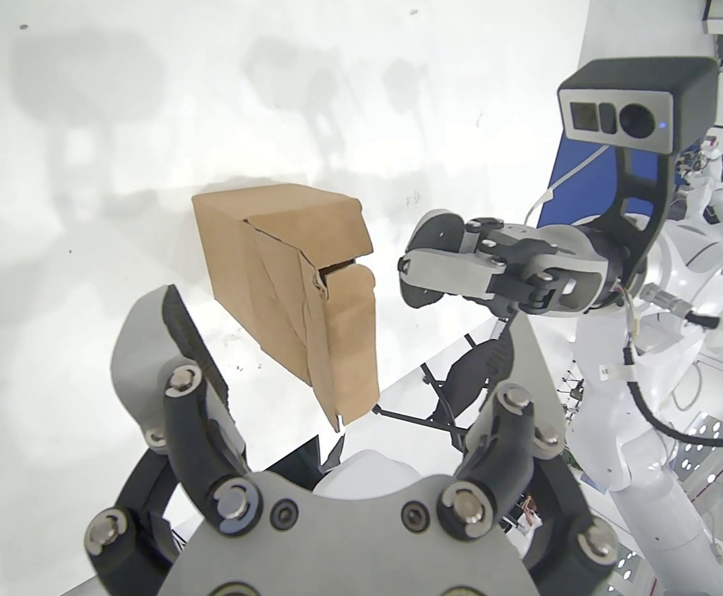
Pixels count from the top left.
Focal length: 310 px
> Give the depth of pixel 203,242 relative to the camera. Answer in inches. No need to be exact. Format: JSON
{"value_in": 8}
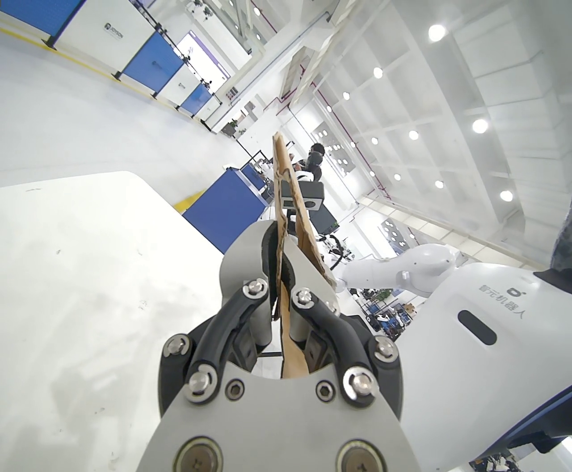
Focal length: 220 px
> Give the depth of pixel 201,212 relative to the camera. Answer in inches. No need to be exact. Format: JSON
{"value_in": 64}
